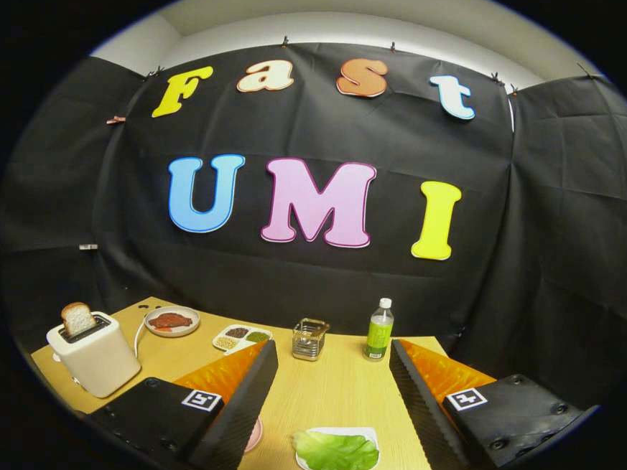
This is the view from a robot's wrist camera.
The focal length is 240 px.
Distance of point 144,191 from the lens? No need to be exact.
Estimated at 82 cm.

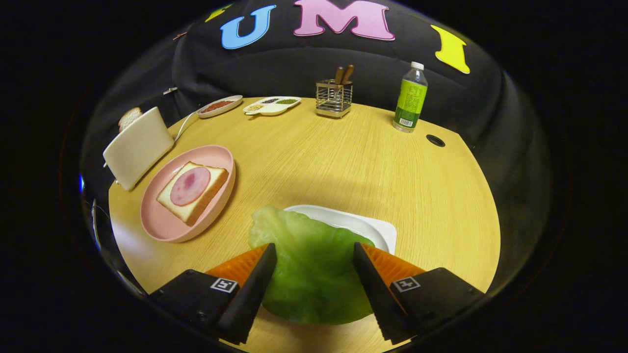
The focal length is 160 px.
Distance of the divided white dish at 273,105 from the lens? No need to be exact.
Estimated at 42 cm.

